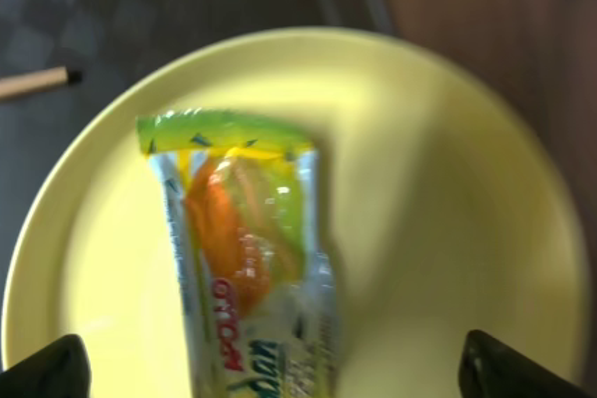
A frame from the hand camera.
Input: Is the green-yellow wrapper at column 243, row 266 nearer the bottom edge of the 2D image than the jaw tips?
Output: no
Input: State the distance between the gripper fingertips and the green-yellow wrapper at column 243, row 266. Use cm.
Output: 6.0
